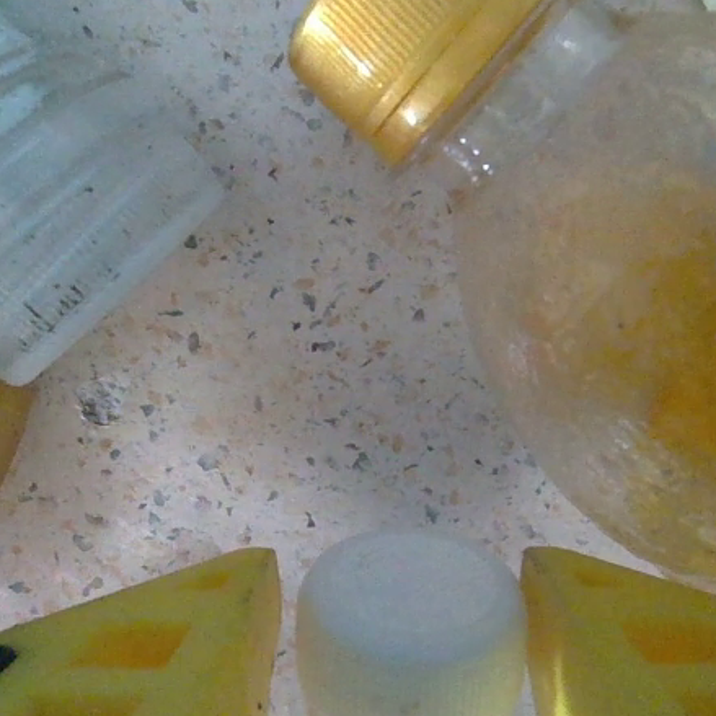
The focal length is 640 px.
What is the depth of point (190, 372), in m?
0.111
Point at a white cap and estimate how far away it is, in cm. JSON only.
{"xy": [408, 636], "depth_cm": 7.8}
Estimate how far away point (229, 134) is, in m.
0.102
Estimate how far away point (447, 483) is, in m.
0.119
